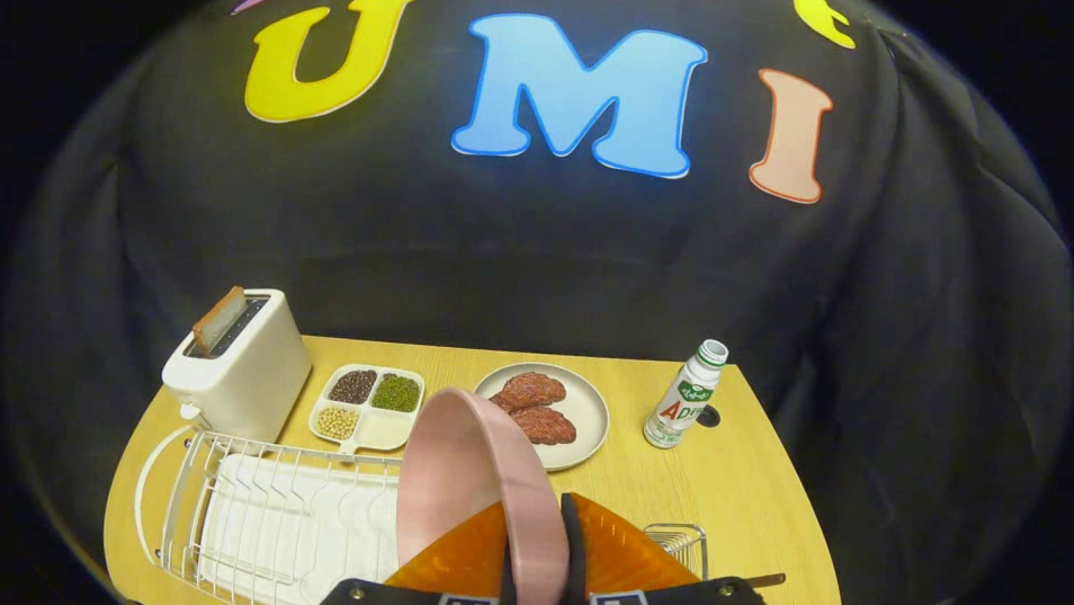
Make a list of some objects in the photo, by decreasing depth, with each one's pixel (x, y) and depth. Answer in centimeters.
white divided plate: [583, 406]; 53.5 cm
raw meat patty: [528, 389]; 52.6 cm
raw meat patty: [544, 425]; 47.9 cm
white divided plate: [384, 430]; 43.8 cm
white bottle: [681, 406]; 43.6 cm
white toaster: [247, 382]; 33.6 cm

